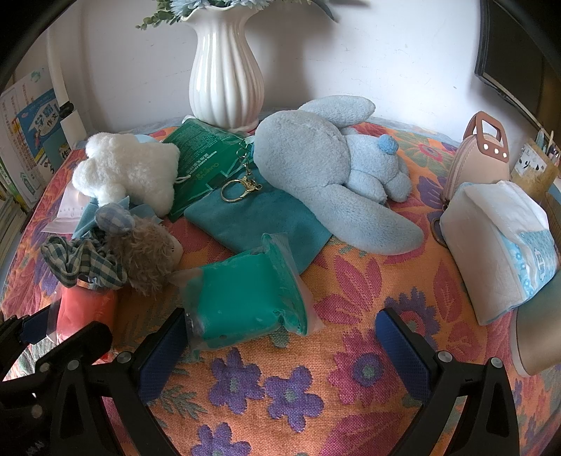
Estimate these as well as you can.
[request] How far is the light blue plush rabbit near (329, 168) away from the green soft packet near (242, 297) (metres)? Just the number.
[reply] 0.096
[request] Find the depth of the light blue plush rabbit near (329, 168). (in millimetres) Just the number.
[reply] 131
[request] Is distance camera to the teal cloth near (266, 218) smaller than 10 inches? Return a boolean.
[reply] True
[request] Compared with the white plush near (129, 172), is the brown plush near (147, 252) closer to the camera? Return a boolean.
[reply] True
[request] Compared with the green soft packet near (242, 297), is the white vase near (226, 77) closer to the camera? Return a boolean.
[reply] False
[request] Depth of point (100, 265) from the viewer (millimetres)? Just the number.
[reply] 78
